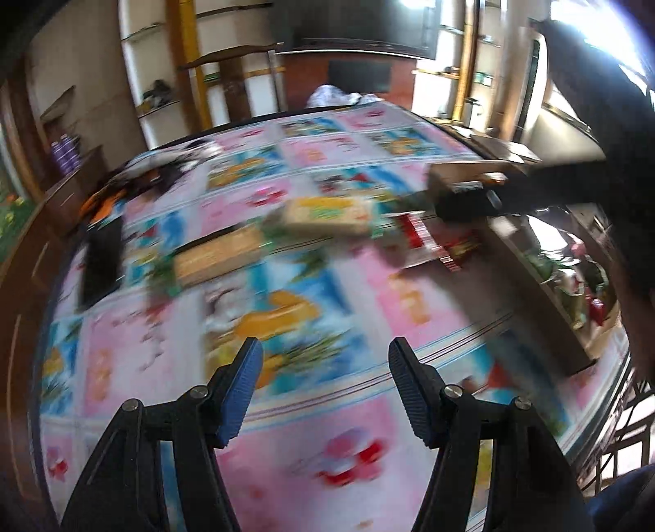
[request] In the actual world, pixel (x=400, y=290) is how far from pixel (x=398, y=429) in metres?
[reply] 0.115 meters.
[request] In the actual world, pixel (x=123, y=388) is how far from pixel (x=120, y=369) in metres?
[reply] 0.021 meters.
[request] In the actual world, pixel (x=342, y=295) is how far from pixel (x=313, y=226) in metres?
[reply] 0.075 meters.
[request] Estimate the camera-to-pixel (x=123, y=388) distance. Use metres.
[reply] 0.150 meters.
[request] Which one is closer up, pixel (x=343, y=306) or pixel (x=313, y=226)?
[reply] Pixel (x=343, y=306).
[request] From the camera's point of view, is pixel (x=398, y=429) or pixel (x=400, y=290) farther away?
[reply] Pixel (x=400, y=290).
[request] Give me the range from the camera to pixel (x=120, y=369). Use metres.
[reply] 0.161 meters.
